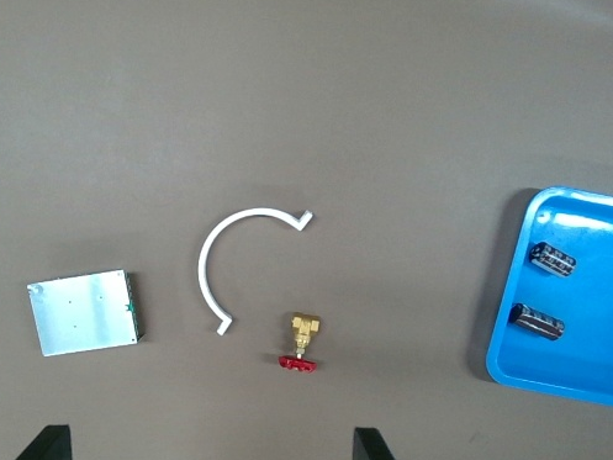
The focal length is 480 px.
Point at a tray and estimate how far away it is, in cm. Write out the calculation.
Pixel: (585, 365)
Endpoints: (557, 393), (595, 194)
Size in the image = √((595 - 557)² + (393 - 194)²) = 203 px
Actual size ≈ 26.0 cm
Distance from the camera = focal length · actual size / size in the image = 480 · 26.0 / 203 = 61.5 cm
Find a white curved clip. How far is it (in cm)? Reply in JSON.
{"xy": [296, 223], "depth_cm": 61.2}
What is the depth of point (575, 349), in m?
0.642
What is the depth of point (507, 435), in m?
0.666
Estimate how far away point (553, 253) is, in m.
0.597
